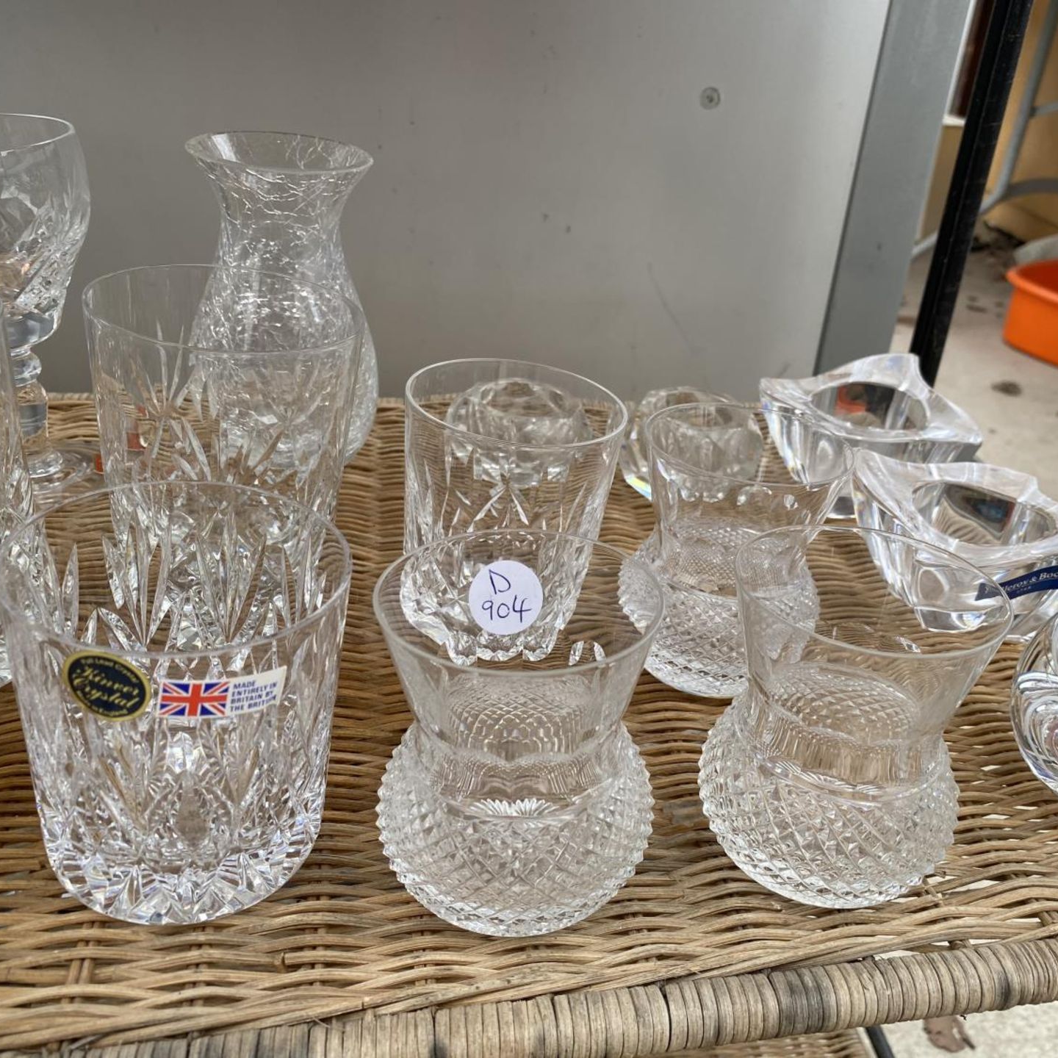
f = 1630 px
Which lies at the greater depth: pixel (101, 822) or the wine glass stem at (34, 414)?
the wine glass stem at (34, 414)
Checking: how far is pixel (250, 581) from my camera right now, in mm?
about 448 millimetres
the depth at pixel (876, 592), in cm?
about 47.4 centimetres
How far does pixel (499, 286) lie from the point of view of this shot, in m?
about 0.808 metres
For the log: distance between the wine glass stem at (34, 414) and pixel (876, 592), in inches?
about 11.3 inches
